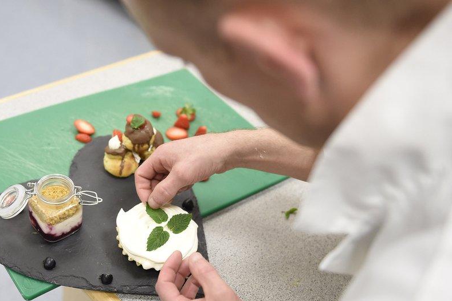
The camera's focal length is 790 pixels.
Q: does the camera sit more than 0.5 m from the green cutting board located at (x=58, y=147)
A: Yes.
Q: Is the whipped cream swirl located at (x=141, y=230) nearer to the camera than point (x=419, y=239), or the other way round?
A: point (x=419, y=239)
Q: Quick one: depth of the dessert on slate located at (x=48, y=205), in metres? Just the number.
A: 0.886
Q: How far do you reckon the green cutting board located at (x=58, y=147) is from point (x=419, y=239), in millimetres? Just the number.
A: 575
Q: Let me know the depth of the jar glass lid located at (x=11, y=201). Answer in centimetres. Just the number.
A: 93.3
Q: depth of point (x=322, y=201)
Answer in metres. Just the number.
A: 0.610
